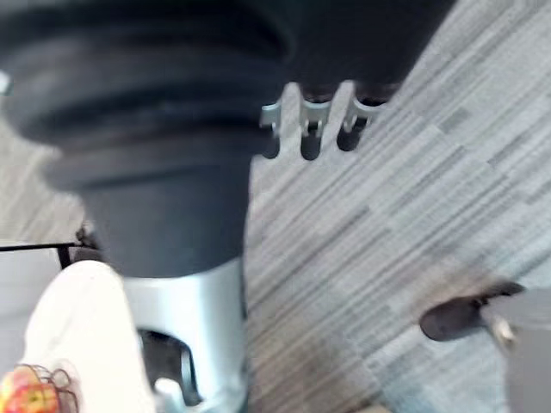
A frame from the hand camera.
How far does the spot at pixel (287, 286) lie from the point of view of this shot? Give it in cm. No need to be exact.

approx. 65 cm

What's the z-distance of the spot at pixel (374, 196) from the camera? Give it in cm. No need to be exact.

approx. 58 cm

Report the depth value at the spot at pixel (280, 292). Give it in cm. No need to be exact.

approx. 65 cm

